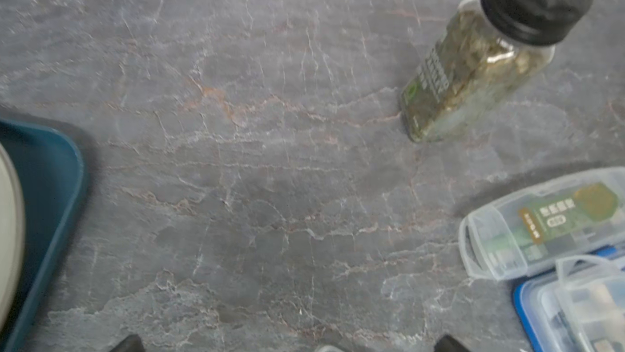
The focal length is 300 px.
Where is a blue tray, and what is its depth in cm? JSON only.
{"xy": [42, 151], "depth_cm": 19.0}
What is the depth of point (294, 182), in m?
0.206
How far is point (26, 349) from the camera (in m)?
0.163
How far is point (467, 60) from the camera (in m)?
0.155
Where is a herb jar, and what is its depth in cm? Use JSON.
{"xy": [508, 25], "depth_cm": 13.3}
